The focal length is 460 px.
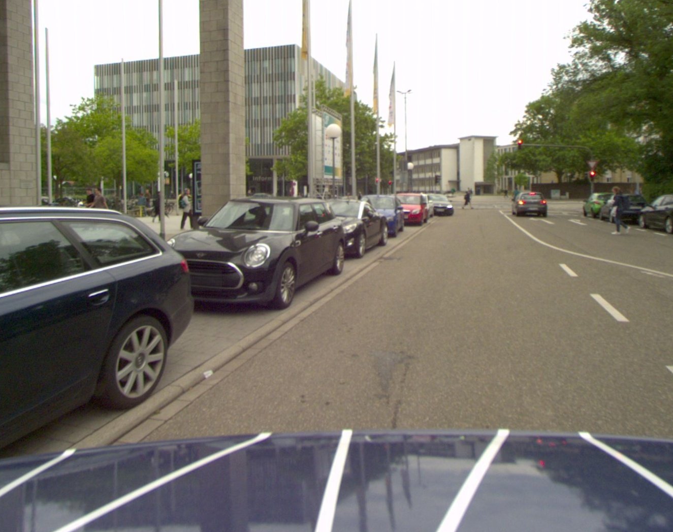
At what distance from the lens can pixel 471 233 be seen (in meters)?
17.8

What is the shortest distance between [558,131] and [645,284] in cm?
6677

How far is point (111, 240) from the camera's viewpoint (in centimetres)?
347

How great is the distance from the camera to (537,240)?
14.9 metres

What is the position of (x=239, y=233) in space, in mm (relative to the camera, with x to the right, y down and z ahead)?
(-1652, -580, 7989)

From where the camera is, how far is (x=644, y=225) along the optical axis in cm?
1868

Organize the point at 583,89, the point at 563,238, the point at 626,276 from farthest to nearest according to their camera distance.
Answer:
the point at 583,89 → the point at 563,238 → the point at 626,276

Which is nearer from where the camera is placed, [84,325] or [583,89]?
[84,325]

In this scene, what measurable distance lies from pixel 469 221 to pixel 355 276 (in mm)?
17350

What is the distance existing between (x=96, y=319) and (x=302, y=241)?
3.95m

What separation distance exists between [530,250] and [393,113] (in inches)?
726

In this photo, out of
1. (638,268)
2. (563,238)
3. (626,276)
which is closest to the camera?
(626,276)

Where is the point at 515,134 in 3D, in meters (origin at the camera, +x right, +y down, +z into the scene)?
(28.43, -20.93, 70.52)

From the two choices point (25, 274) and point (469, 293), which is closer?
point (25, 274)

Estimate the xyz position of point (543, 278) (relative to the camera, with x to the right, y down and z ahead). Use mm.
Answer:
(3955, 199, 8853)

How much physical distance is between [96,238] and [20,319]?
80 cm

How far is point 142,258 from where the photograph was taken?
3759 mm

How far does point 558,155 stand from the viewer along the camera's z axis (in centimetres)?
6132

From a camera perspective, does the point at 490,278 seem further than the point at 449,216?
No

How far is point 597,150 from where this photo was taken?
59.6 m

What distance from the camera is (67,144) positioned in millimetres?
30887

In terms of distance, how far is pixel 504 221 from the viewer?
78.5 feet

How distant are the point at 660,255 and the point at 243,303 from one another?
35.6 ft
